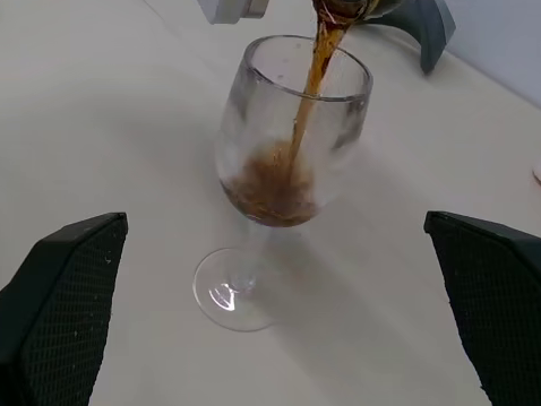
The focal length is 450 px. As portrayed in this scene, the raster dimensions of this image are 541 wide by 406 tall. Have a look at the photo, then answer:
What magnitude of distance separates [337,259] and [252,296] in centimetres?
7.9

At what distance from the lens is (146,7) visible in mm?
570

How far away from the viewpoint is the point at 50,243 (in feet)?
0.24

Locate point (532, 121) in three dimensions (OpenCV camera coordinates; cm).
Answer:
(33.6, -10.5, 59.5)

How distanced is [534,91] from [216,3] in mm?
586

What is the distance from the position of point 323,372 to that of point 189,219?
14.3 cm

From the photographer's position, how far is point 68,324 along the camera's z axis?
6.8cm

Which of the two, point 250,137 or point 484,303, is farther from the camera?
point 250,137

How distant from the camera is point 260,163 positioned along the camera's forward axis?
20.5cm

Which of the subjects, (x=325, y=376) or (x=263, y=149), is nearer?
(x=263, y=149)

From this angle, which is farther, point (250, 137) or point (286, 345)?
point (286, 345)

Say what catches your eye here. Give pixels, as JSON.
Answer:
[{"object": "wine glass", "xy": [289, 145]}]

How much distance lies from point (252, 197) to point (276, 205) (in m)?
0.01

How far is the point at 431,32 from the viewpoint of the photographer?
1.909 feet

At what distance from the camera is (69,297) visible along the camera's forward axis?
0.07 m

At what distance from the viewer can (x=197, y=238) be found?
329mm

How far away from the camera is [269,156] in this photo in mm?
201

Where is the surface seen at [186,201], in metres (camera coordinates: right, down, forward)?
(-0.067, -0.001, 0.351)
